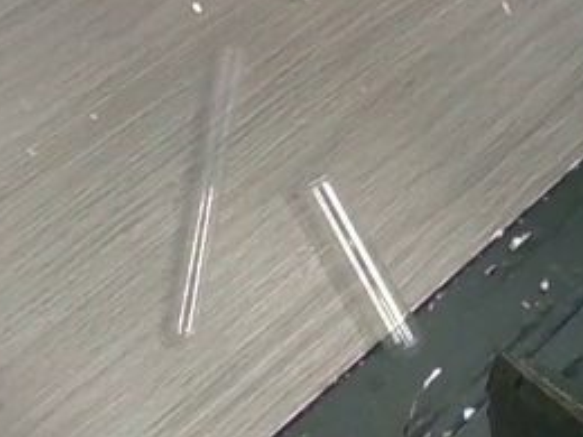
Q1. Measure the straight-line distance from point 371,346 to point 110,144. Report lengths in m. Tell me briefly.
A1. I get 0.162 meters.

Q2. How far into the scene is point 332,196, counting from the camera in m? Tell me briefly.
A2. I'd estimate 0.451 meters.

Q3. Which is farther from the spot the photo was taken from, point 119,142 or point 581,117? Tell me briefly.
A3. That's point 581,117.

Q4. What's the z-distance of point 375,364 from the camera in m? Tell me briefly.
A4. About 0.441 meters.

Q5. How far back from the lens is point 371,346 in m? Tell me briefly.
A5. Around 0.442 meters.

